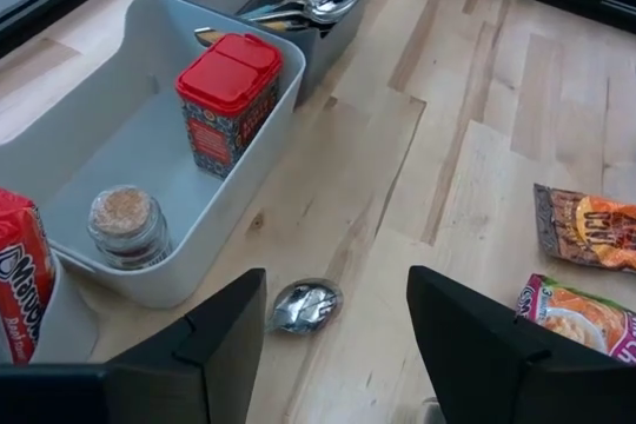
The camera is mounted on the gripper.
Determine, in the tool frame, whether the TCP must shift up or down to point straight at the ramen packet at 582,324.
down

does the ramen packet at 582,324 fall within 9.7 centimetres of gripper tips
no

